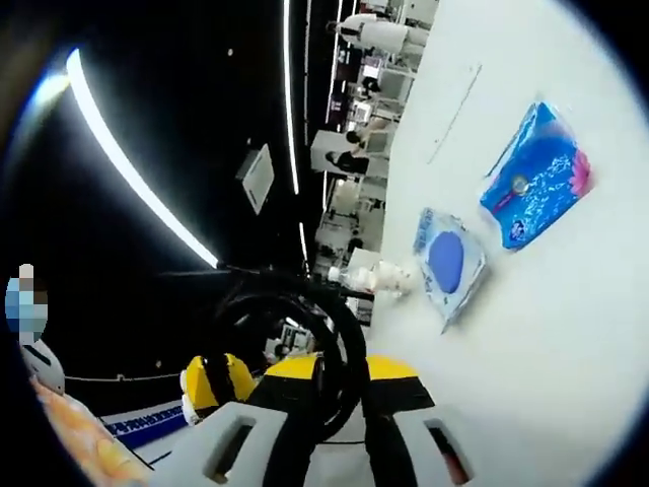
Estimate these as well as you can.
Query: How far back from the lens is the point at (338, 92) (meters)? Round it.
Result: 2.80 m
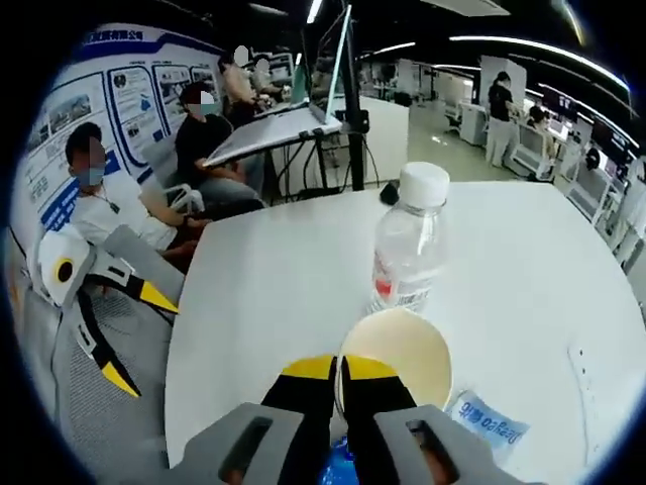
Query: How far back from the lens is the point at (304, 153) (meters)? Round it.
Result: 1.50 m
